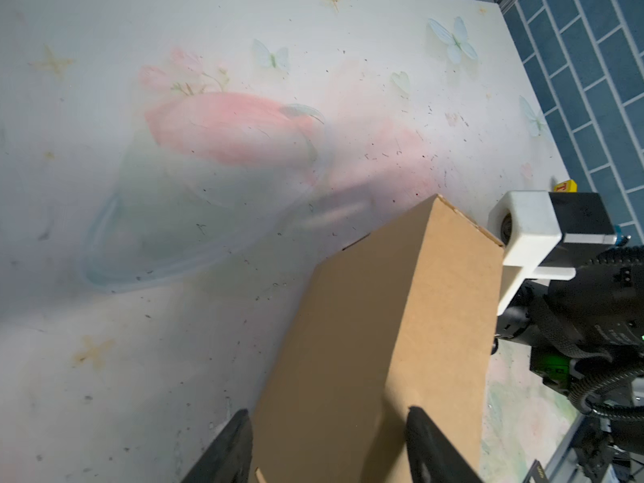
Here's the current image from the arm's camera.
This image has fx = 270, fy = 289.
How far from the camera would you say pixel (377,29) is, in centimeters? 42.5
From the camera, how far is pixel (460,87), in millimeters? 483
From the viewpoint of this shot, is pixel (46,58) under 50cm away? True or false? True.
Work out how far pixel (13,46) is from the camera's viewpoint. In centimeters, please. 23.0
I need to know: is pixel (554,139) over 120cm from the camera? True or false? False.
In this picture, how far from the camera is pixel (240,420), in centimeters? 8.5
